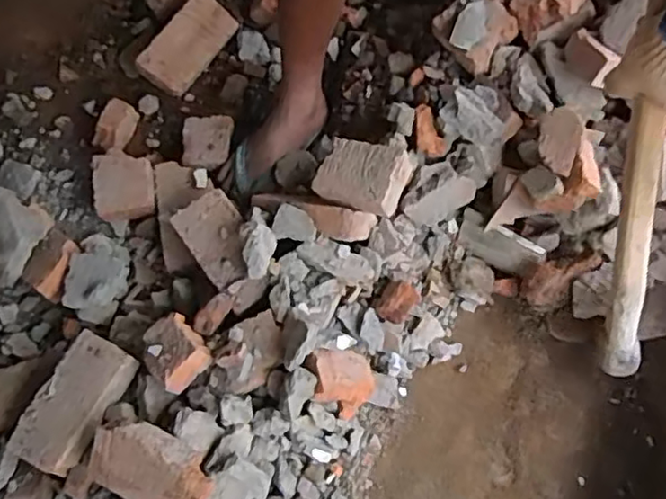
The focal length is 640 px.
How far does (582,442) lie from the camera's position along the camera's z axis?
0.858 meters

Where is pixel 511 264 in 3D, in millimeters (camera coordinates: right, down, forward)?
(268, 24, 947)

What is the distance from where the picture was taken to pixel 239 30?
1.123m

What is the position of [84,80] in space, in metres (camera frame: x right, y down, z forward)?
(-0.418, -0.282, 1.107)

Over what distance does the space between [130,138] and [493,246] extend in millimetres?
611

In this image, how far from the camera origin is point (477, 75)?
943 mm

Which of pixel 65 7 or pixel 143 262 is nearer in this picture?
pixel 143 262

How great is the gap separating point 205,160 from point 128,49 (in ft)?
0.912

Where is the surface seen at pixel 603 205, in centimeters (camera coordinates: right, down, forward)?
(37.6, -6.0, 88.1)

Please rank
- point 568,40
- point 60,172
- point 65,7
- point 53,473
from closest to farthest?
point 53,473 → point 568,40 → point 60,172 → point 65,7

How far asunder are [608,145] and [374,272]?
1.263 feet

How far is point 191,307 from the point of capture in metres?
0.920

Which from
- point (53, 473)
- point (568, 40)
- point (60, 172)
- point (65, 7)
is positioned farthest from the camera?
point (65, 7)

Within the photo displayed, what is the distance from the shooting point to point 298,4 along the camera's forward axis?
2.610ft

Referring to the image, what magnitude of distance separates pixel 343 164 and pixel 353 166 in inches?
0.63

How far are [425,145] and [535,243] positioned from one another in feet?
0.715

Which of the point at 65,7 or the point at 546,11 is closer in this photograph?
the point at 546,11

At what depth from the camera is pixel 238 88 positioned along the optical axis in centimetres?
110.2

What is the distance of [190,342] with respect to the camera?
0.804 m

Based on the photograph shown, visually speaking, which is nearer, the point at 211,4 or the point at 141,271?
the point at 141,271

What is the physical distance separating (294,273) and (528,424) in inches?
15.41

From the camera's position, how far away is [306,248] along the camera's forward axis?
88.0 cm

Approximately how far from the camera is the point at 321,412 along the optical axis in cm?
83.2
